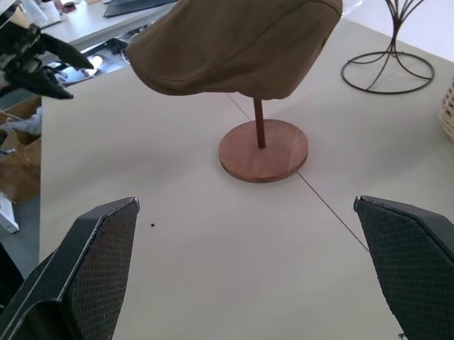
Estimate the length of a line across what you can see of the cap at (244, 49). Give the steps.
True size ~ 21.3 cm
Opposite edges: (127, 49), (321, 49)
Size in the image = 321 - 127 = 194 px
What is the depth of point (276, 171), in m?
0.460
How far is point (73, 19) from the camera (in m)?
1.272
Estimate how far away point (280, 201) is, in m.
0.434
